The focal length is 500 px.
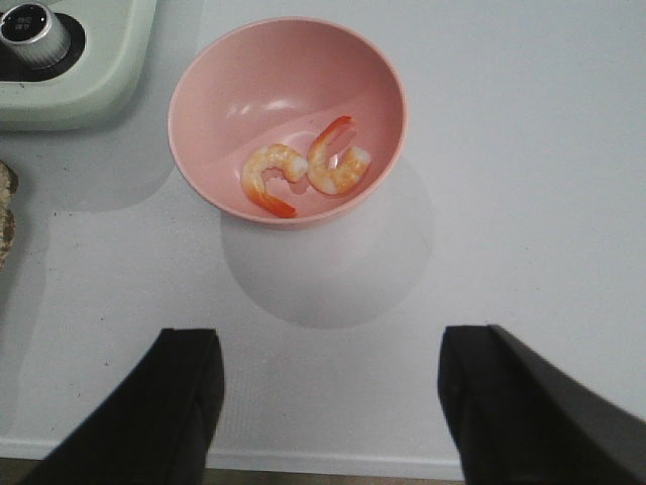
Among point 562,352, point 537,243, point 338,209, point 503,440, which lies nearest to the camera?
point 503,440

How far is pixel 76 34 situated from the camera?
0.301m

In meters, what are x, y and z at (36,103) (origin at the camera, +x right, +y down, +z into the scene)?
(-0.162, -0.073, 0.288)

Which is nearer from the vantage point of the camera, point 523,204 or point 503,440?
point 503,440

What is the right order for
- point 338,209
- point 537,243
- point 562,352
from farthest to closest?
1. point 537,243
2. point 562,352
3. point 338,209

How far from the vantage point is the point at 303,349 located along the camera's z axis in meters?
0.292

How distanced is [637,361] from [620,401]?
26 mm

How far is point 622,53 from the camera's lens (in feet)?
1.173

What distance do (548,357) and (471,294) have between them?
53 millimetres

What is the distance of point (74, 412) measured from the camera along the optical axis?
11.13 inches

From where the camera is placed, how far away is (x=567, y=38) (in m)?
0.364

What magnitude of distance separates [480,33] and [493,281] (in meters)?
0.188

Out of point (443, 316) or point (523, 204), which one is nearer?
point (443, 316)

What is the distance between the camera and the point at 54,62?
293 millimetres

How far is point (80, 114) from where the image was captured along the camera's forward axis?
30.0 centimetres

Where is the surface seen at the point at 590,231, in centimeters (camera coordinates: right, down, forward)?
(16.8, 0.1, 31.1)

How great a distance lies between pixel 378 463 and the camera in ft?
0.881

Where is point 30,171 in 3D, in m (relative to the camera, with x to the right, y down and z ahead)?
(-0.195, -0.040, 0.339)

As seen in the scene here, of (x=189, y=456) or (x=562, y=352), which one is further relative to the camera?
(x=562, y=352)

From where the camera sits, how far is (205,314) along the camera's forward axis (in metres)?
0.301

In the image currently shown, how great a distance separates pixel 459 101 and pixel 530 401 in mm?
293

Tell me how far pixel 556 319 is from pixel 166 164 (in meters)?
0.265

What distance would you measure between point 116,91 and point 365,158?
0.517ft
